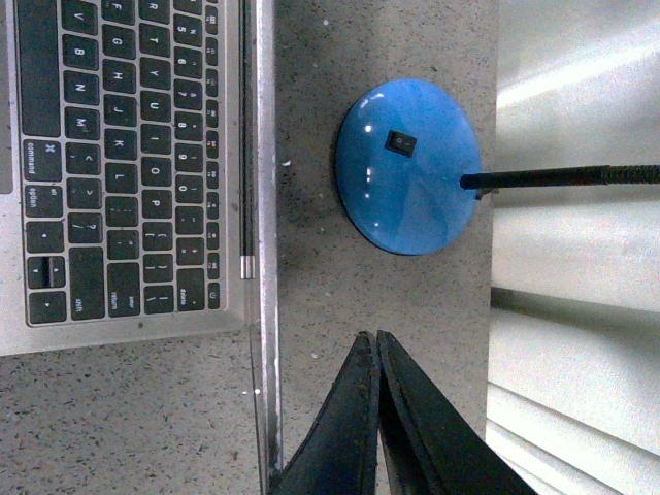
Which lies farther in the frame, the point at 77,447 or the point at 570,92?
the point at 570,92

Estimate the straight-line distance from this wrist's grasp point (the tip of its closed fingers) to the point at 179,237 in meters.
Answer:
0.181

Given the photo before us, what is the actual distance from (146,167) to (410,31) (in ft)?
0.769

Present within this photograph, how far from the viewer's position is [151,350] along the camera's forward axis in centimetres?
25.2

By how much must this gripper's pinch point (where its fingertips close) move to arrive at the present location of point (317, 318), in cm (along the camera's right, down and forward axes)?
(-1.8, 2.6, 20.3)

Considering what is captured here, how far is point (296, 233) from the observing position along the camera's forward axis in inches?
11.50

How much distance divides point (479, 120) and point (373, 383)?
34.9 cm

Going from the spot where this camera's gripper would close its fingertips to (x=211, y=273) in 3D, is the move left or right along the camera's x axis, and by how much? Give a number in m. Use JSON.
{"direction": "left", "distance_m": 0.083}

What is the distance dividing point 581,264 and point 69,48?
360 mm

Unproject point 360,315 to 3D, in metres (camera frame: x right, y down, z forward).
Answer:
(0.023, 0.049, 0.320)

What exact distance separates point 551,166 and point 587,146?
0.114 ft

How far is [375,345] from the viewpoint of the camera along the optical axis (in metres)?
0.090

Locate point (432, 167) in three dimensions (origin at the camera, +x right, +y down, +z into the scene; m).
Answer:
(0.078, -0.066, 0.316)

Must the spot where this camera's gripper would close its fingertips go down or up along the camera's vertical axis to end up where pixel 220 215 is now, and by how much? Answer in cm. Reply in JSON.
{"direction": "up", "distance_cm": 4.6}

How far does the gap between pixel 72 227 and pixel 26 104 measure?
2.59 inches

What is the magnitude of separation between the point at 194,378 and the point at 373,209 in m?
0.170

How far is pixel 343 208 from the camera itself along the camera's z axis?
30.9cm

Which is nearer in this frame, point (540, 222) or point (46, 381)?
point (46, 381)

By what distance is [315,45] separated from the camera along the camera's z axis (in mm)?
292

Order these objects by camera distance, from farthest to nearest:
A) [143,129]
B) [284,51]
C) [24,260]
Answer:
[284,51]
[143,129]
[24,260]

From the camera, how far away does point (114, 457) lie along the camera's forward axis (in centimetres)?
24.5

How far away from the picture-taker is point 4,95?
0.674 feet

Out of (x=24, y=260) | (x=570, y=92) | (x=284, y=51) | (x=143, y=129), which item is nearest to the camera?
(x=24, y=260)

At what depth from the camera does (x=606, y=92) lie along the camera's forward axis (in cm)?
29.5

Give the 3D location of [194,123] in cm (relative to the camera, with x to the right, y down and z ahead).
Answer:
(-8.3, -7.9, 24.9)

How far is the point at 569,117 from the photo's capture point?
0.325 meters
